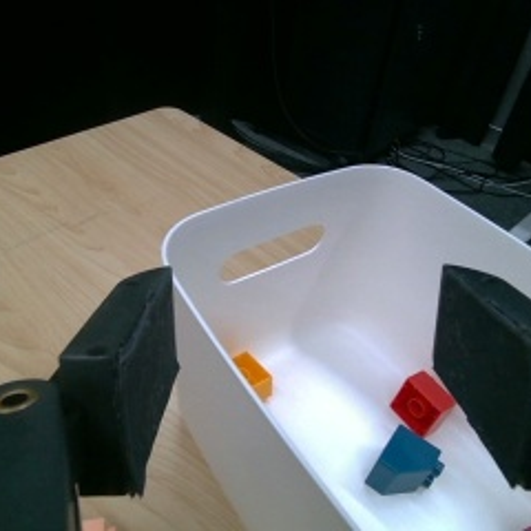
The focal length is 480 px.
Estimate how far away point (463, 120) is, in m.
2.03
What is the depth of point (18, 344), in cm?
35.5
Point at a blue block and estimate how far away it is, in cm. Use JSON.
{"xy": [410, 467], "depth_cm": 28.2}
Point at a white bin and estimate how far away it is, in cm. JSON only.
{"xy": [330, 315], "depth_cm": 37.7}
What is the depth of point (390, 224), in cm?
32.3
